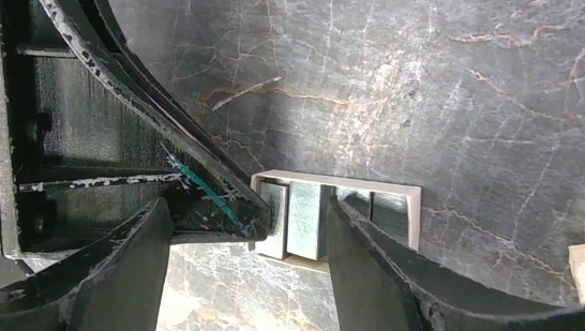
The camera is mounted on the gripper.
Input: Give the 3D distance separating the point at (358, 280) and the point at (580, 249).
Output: Roughly 6.2 centimeters in a straight line.
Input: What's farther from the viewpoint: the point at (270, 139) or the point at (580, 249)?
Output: The point at (270, 139) is more distant.
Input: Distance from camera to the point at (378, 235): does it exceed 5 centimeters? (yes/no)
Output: yes
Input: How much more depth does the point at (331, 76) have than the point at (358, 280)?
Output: That's about 5.2 centimeters.
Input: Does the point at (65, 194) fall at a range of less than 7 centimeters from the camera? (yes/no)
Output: no
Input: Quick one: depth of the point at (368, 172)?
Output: Looks like 15.7 centimeters.
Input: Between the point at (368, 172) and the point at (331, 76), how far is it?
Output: ~3.5 centimeters
